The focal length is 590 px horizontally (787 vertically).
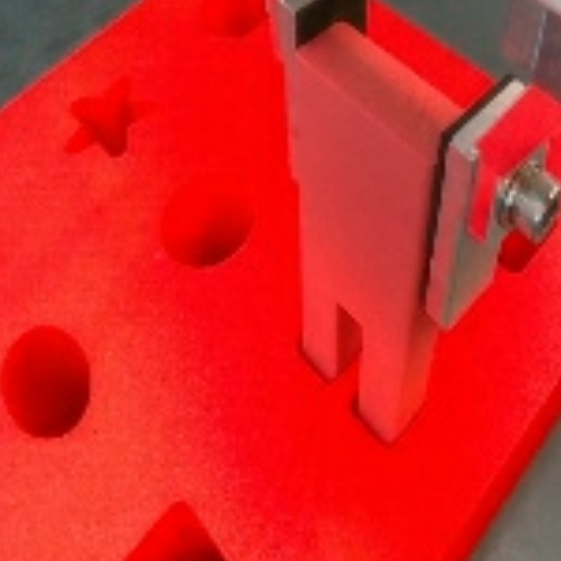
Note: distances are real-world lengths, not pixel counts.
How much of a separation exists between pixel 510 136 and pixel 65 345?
17.0 centimetres

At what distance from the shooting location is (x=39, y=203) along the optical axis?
0.794 ft

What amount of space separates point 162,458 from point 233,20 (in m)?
0.182

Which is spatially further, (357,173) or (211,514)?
(211,514)

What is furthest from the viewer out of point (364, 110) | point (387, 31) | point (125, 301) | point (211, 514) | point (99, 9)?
point (99, 9)

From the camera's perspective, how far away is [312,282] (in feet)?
0.549

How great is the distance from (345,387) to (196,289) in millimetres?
61

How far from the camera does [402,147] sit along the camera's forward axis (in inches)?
4.55

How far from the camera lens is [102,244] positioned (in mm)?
226

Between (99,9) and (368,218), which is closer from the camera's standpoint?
(368,218)

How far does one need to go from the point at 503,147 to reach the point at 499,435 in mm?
88

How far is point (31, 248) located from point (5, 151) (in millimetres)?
47

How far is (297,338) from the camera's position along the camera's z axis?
0.635ft

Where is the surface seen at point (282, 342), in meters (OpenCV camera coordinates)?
(0.001, 0.015, 0.194)

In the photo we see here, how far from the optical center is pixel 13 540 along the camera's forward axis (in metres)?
0.177

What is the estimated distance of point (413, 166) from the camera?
11.4 centimetres

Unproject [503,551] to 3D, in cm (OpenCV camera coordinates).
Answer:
(7.9, 7.3, 19.7)

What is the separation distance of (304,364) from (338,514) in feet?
0.129

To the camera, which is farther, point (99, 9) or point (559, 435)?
point (99, 9)

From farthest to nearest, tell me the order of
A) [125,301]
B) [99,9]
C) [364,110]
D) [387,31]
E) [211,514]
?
[99,9], [387,31], [125,301], [211,514], [364,110]

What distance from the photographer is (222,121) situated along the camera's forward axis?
248 mm

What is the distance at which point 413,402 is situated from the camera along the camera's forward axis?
16.5 cm

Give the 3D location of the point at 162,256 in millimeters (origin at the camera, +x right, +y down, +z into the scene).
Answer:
(-42, -6, 219)
